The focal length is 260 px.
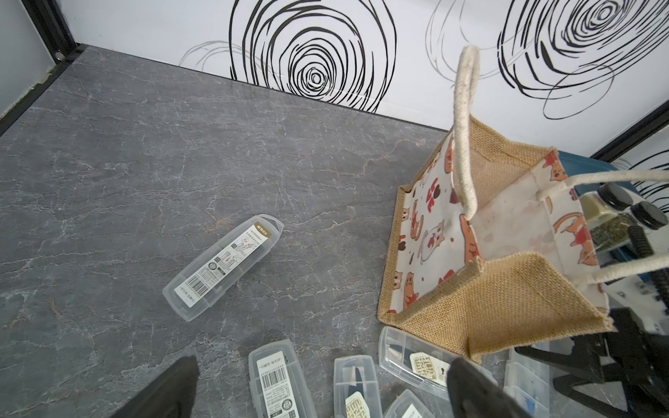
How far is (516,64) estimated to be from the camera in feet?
1.77

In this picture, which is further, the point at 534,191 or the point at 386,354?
the point at 534,191

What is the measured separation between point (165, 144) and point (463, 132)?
0.36 metres

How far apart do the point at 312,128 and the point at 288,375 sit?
14.24 inches

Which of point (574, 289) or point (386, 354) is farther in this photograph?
point (386, 354)

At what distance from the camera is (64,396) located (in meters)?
0.19

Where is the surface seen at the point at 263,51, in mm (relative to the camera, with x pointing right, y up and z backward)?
(-134, 272, -487)

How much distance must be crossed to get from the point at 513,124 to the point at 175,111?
27.87 inches

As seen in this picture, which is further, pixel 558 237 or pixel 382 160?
pixel 382 160

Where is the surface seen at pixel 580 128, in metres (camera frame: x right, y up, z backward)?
(0.582, 0.177, -0.653)

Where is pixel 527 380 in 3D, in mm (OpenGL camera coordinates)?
(231, -194, -316)

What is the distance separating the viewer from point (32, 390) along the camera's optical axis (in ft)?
0.61

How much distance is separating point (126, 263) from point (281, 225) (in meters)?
0.17

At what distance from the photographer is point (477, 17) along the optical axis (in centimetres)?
47.7

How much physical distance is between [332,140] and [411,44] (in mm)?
229

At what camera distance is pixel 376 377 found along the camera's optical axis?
0.836 feet

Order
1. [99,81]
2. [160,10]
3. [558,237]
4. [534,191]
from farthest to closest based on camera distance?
[160,10]
[99,81]
[534,191]
[558,237]

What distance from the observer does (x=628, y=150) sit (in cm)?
67.9

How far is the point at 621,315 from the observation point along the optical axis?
248 mm

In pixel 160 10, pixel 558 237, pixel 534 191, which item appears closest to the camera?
pixel 558 237

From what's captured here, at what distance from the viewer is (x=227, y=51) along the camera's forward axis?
1.577 feet

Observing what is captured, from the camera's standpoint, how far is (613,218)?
0.44m

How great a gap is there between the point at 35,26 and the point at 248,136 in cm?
37.1
